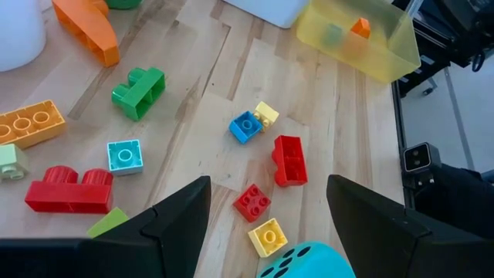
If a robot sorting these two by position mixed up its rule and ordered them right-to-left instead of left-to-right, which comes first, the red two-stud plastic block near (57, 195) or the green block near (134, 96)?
the green block

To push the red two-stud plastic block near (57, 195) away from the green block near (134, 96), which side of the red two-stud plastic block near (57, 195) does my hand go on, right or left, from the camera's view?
right

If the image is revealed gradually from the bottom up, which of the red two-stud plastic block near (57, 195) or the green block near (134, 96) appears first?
the red two-stud plastic block

